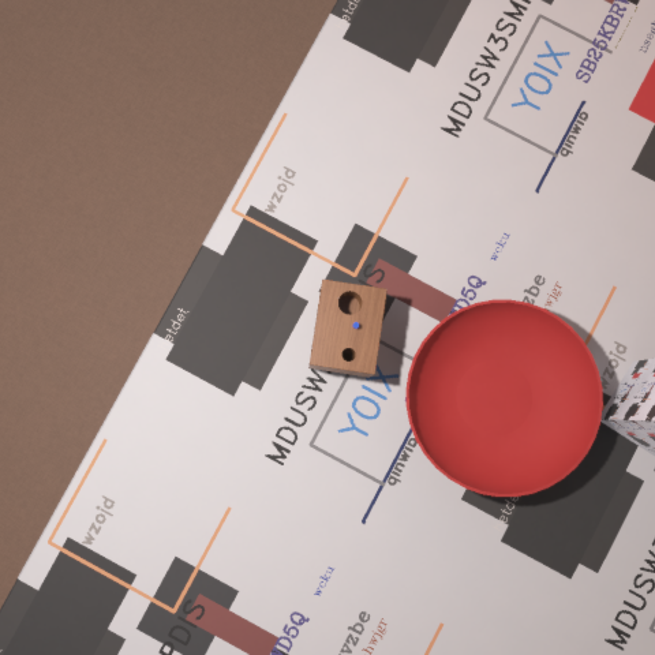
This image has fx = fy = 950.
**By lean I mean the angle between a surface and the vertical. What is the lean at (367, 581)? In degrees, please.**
90

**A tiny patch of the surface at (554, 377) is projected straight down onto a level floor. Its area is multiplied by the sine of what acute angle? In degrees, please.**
59

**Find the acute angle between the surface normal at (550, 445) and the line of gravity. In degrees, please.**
38

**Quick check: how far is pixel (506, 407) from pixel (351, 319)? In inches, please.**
8

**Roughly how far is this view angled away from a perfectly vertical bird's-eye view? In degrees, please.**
5

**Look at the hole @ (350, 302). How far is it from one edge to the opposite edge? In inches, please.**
1

